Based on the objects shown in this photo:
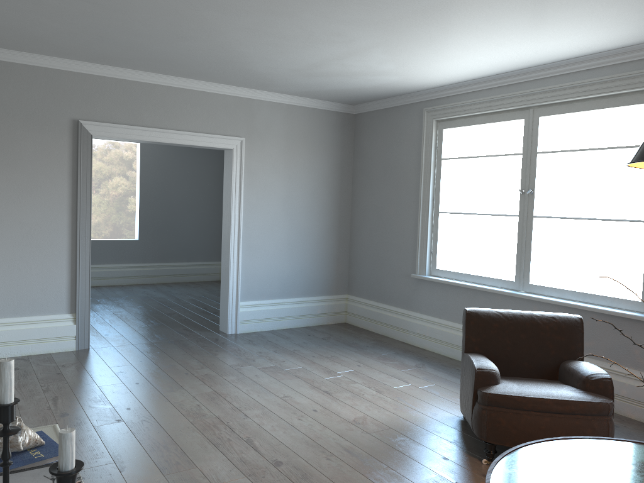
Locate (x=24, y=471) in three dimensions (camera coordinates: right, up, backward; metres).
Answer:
(-0.68, -0.53, -1.27)

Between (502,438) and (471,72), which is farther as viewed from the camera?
(471,72)

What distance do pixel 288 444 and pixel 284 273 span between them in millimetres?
3304

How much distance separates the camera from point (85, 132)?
5.31 metres

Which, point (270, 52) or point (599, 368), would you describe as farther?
point (270, 52)

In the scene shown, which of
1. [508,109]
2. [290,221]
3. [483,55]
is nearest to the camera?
[483,55]

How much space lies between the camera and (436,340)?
581 centimetres

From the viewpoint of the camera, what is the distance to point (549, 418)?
124 inches

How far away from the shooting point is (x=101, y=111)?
17.7 ft

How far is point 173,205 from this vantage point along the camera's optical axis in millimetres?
9951

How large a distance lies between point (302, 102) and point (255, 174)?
1.05 m

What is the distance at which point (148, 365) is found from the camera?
4.99m

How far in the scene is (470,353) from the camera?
3.81m

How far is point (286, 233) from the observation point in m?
6.62

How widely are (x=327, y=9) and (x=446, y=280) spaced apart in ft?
10.1

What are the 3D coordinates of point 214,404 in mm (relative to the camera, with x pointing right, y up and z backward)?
(-788, -1221, -4098)

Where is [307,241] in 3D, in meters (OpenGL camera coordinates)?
(-0.17, -0.05, -6.79)

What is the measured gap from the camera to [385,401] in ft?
14.1

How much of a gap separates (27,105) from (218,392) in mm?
3117

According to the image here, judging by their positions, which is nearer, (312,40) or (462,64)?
(312,40)

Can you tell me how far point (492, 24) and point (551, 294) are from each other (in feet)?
7.64

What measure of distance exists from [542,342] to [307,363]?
2234mm

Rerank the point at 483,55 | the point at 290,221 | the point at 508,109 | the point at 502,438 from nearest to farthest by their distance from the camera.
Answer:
the point at 502,438 < the point at 483,55 < the point at 508,109 < the point at 290,221
